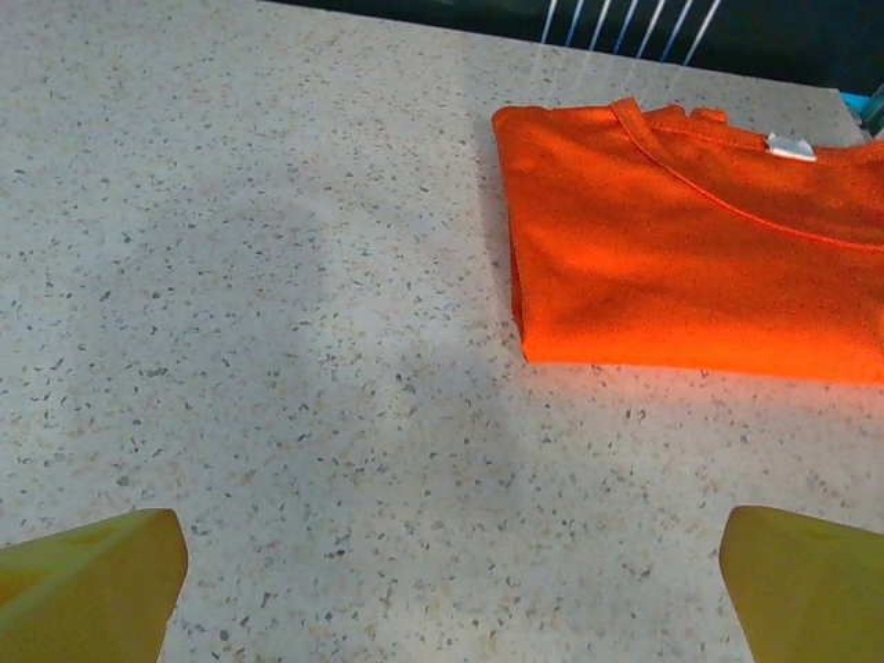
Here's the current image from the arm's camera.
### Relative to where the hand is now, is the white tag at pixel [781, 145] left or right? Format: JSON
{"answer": "right"}

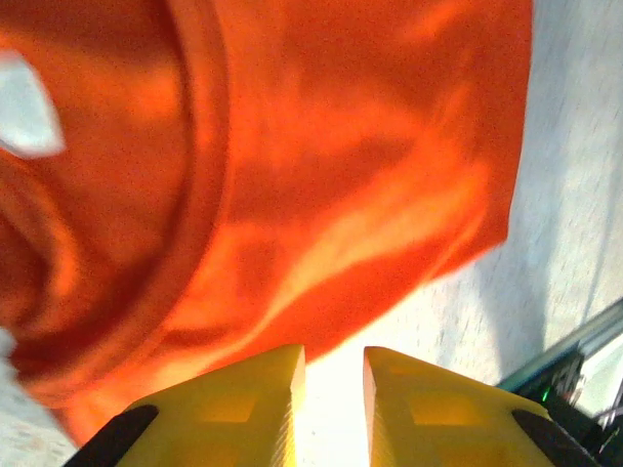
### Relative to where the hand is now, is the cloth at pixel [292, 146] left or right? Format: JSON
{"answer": "left"}

